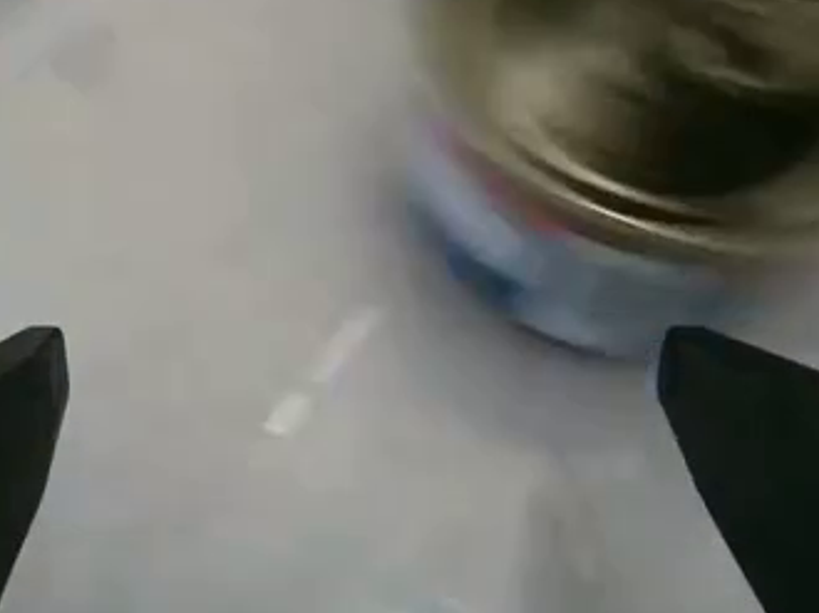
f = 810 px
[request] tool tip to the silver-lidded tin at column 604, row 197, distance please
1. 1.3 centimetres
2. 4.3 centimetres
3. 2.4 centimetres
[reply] 2
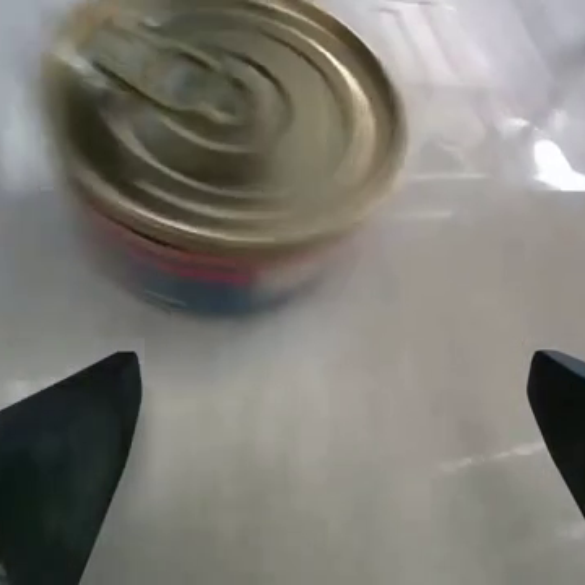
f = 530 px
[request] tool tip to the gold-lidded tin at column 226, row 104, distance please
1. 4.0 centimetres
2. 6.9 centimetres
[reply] 2
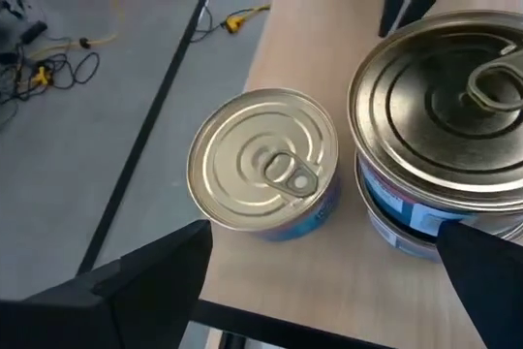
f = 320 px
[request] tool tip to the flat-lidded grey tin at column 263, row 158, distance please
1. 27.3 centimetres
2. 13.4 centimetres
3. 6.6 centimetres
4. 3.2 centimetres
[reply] 3
